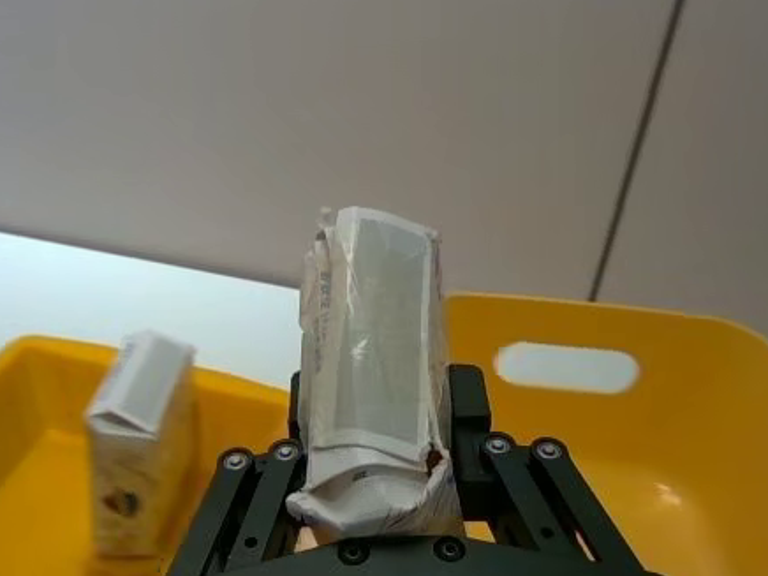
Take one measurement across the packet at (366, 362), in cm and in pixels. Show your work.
True size ≈ 6.2 cm
Opposite edges: (359, 208), (375, 531)
Apparent size = sqrt((375 - 359)^2 + (531 - 208)^2) = 323 px
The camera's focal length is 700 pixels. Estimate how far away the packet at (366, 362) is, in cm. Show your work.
Distance from the camera = focal length * true size / apparent size = 700 * 6.2 / 323 = 13.4 cm
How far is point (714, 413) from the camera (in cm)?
39.5
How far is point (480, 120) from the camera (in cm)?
45.7
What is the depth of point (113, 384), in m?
0.315
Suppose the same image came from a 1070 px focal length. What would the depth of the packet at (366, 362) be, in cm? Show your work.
Distance from the camera = focal length * true size / apparent size = 1070 * 6.2 / 323 = 20.5 cm
